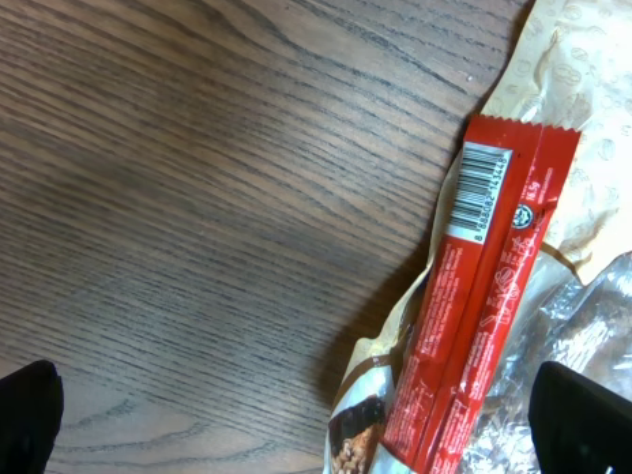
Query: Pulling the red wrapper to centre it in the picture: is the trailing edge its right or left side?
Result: right
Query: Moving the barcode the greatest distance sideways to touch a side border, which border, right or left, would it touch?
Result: left
